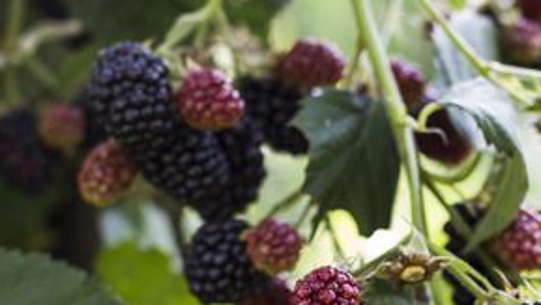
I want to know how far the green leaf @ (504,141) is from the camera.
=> 41.2 cm
